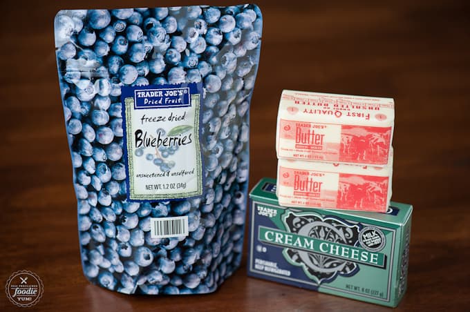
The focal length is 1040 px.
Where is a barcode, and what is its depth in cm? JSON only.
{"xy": [168, 227], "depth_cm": 78.7}
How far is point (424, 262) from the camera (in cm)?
83.9
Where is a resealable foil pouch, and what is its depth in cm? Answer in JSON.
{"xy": [158, 141], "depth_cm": 76.3}
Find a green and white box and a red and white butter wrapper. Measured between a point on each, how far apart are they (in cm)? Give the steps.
Green and white box: at (330, 247), depth ≈ 79.9 cm
Red and white butter wrapper: at (334, 128), depth ≈ 76.3 cm
Gap across the image ≈ 9.0 cm
Depth gap = 79.9 - 76.3 = 3.6 cm
Total distance = sqrt(gap across the image^2 + depth gap^2) = sqrt(9.0^2 + 3.6^2) = 9.7 cm
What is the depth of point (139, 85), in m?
0.755
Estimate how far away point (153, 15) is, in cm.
75.2
